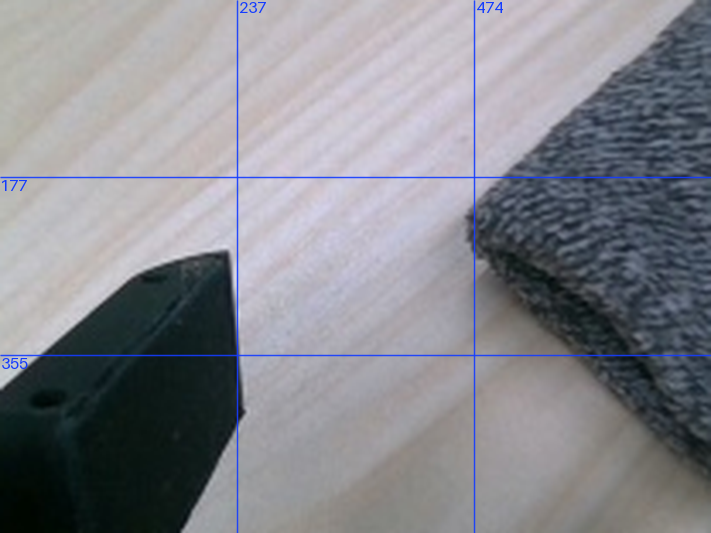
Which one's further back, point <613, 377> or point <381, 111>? point <381, 111>
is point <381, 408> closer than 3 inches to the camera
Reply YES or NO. NO
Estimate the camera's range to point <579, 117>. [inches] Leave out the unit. 5.4
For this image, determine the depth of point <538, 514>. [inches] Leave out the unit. 5.0
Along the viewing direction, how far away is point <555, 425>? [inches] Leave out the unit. 5.3
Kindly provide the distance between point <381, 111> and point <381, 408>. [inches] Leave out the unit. 2.7
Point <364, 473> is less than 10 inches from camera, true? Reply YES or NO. YES
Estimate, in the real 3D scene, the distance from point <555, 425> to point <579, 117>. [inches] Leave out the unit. 2.3
